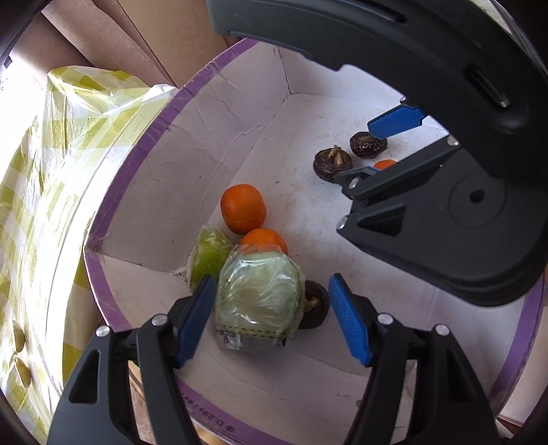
The surface at (371,241) or the surface at (306,101), which one's closer? Answer in JSON.
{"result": "surface at (371,241)"}
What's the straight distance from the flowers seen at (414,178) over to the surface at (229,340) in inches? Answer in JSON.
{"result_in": null}
Is there a plastic-wrapped green fruit in view? Answer in JSON.
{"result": true}
What's the z-distance of the surface at (206,304) from the camera in inches? Answer in JSON.
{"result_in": 3.5}
